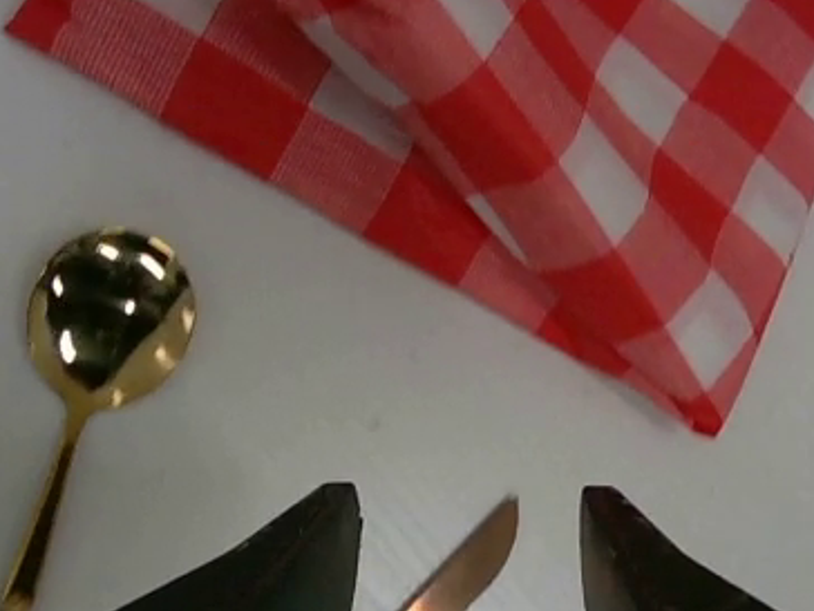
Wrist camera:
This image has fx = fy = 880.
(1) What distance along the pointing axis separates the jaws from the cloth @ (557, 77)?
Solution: 0.146m
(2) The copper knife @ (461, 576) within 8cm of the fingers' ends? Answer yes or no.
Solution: no
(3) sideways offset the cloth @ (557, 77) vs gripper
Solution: right: 0.018m
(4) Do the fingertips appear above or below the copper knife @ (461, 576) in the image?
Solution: above
